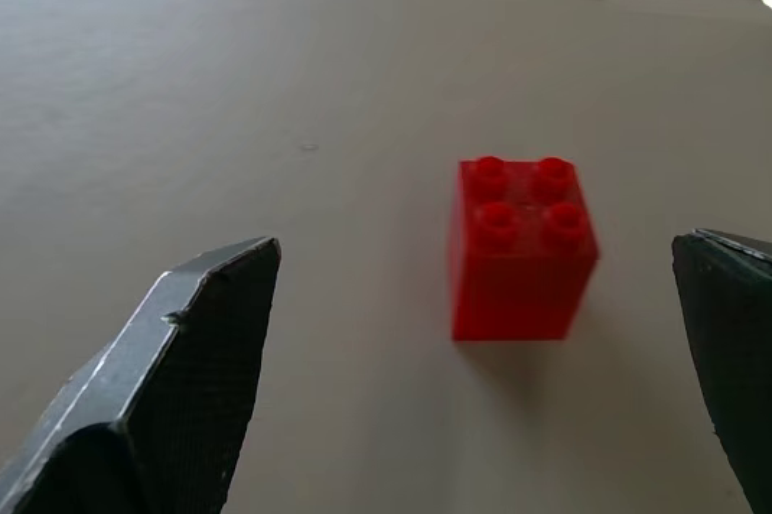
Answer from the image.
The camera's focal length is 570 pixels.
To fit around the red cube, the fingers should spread 1.2 inches.
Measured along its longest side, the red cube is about 1.8 inches.
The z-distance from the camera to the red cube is 5.1 inches.
